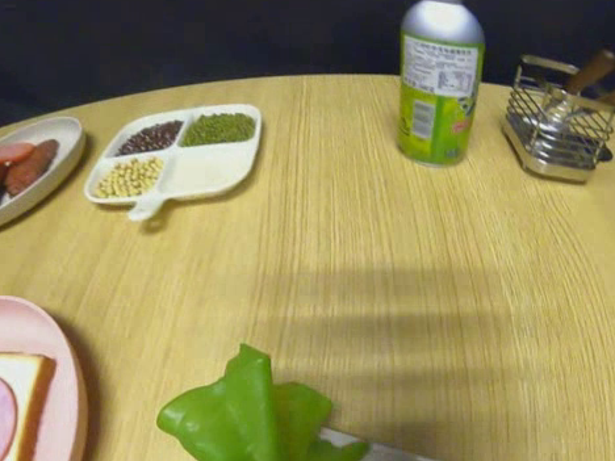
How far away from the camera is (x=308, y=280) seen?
0.920ft

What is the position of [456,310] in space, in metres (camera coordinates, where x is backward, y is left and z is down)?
(-0.255, -0.094, 0.053)

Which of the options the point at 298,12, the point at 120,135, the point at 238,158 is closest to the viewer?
the point at 238,158

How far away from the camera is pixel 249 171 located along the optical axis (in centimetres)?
34.9

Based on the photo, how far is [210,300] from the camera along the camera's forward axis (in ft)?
0.905

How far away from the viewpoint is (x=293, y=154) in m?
0.382

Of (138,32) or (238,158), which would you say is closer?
(238,158)

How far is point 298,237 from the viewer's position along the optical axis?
1.013 feet

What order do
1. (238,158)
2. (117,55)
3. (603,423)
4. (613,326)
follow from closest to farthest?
(603,423)
(613,326)
(238,158)
(117,55)

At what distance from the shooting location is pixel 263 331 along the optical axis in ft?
0.836

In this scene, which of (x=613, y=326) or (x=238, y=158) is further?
(x=238, y=158)

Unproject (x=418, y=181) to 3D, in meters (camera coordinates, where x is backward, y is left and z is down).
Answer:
(-0.342, -0.089, -0.048)

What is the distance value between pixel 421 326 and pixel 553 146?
216 millimetres

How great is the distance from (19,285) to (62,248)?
0.175 ft

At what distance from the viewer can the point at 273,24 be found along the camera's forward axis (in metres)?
0.545

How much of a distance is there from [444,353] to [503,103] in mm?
362

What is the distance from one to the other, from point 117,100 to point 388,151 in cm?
40.8

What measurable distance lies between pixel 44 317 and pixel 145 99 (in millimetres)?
420

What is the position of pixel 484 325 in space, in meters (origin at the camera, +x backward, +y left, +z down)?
(-0.246, -0.111, 0.061)

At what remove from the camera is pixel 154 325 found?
26.5 centimetres

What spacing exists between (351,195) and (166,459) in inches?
9.84

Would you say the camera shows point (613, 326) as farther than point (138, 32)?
No

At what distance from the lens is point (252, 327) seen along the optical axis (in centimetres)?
25.8
